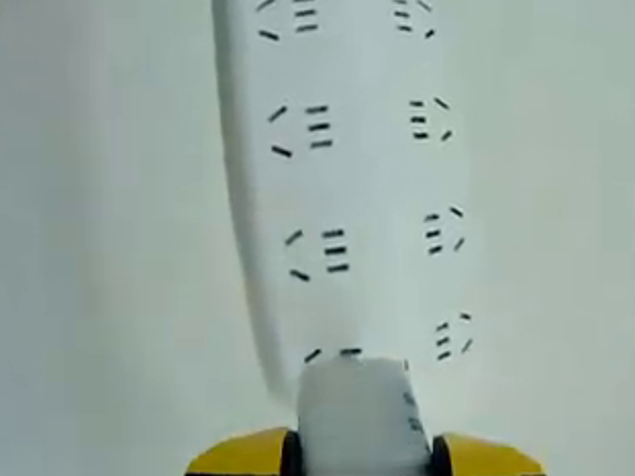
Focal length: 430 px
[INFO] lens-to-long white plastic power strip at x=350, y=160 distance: 15.7 cm.
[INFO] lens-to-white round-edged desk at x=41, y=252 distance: 15.7 cm.
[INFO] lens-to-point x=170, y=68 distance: 16.4 cm.
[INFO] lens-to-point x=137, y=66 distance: 16.1 cm.
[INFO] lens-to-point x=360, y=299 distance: 16.1 cm.
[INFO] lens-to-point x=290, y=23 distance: 15.1 cm.
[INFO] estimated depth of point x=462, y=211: 17.2 cm.
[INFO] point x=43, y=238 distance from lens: 15.6 cm.
